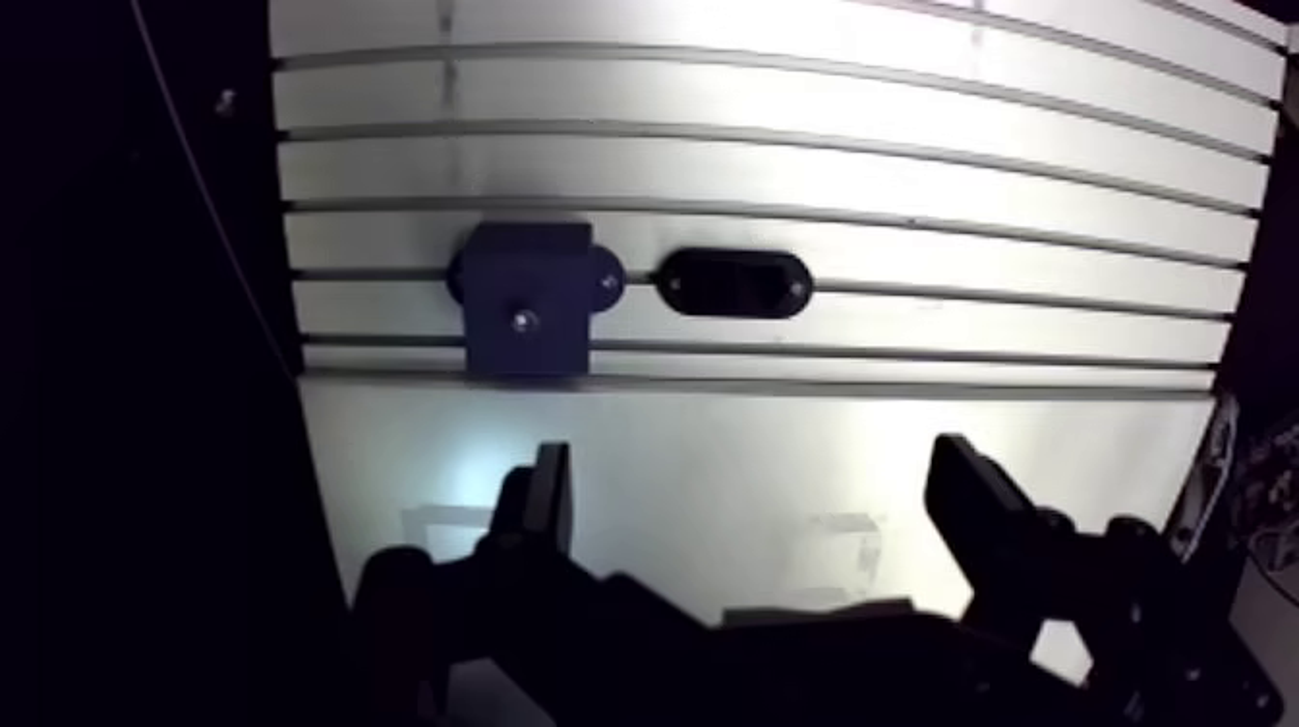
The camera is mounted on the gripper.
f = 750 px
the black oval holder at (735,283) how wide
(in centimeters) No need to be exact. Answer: 4
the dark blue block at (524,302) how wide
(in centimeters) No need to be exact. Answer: 8
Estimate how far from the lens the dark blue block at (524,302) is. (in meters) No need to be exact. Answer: 0.43
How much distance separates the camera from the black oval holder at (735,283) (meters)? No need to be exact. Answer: 0.48
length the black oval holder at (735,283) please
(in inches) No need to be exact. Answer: 4
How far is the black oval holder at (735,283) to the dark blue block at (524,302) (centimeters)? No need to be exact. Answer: 14
